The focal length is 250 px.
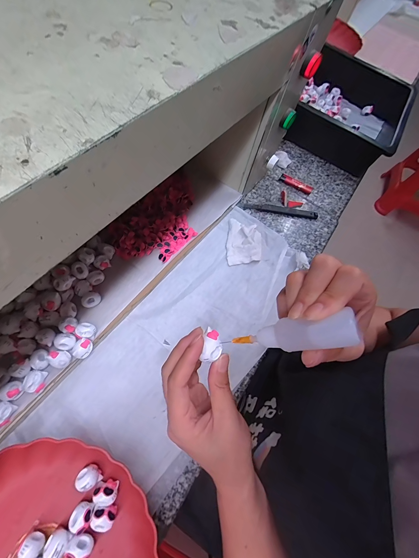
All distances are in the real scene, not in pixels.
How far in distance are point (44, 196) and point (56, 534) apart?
1.161 ft

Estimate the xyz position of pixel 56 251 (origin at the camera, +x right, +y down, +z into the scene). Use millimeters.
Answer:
(-105, -19, 170)

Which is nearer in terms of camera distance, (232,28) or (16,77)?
(16,77)

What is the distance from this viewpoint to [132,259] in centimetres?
40.5

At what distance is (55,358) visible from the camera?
313mm

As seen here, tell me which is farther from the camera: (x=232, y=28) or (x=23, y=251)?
(x=232, y=28)

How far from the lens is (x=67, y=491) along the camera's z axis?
29.0 centimetres

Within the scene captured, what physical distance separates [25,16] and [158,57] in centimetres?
9.7

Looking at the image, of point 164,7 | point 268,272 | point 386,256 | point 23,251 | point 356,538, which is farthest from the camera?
point 386,256

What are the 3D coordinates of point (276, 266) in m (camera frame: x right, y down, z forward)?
(0.125, -0.024, 0.463)

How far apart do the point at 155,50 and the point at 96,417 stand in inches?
15.36

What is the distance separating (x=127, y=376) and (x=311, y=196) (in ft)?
1.705

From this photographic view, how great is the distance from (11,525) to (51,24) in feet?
1.592

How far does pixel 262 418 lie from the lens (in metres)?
0.322

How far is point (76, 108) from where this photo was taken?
0.492 feet

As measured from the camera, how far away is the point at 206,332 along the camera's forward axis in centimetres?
20.6

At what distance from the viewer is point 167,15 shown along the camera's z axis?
20.7 centimetres

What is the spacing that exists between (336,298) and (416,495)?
0.143 meters

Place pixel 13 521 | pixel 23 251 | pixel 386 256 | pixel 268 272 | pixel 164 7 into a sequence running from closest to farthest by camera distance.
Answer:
pixel 23 251 → pixel 164 7 → pixel 13 521 → pixel 268 272 → pixel 386 256

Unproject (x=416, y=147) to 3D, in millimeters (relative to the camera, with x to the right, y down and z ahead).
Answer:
(1408, -892, 1676)

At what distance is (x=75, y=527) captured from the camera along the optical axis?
265 mm

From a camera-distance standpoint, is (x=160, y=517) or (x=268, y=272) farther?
(x=268, y=272)

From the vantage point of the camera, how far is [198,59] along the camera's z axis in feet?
0.623
